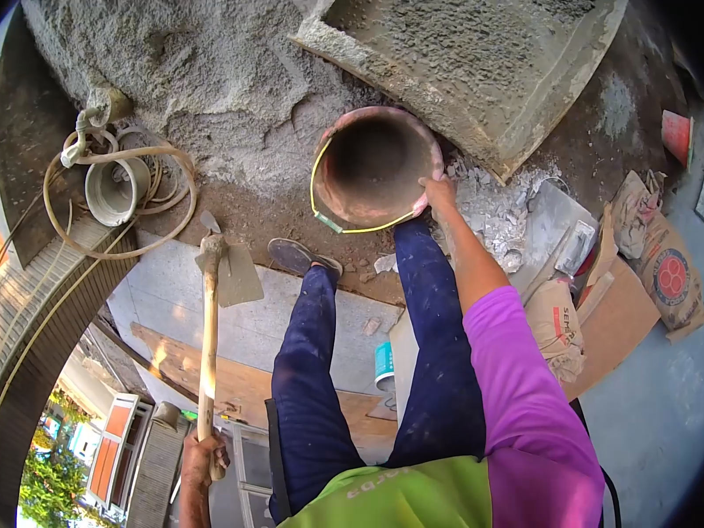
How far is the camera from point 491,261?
1.337ft

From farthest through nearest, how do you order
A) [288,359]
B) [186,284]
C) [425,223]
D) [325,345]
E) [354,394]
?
[354,394], [186,284], [425,223], [325,345], [288,359]

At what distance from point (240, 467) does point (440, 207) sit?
101.57 inches

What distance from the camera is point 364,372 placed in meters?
1.398

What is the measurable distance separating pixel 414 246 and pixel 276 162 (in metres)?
0.470

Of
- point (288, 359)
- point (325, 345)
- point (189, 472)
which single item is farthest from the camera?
point (325, 345)

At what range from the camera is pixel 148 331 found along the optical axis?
1.322 m

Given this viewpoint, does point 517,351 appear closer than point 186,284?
Yes

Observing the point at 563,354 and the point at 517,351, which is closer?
the point at 517,351

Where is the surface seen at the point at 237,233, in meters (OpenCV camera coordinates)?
(-0.402, -0.109, 0.894)

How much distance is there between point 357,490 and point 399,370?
0.851 metres

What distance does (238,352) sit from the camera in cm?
136.7

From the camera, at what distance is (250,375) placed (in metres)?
1.515

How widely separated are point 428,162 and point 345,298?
0.659 meters

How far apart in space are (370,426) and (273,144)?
2119 millimetres

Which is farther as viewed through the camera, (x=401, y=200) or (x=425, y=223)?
(x=425, y=223)

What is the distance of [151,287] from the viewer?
1.091 meters

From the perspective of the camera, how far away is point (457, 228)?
47.5cm

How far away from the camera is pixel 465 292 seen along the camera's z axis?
0.421m

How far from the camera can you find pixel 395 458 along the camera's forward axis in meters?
0.440

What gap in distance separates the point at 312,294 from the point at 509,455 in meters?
0.700

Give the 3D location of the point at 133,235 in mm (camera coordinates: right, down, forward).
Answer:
(-944, -137, 886)

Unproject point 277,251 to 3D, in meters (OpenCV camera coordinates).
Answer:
(-0.251, -0.044, 0.894)
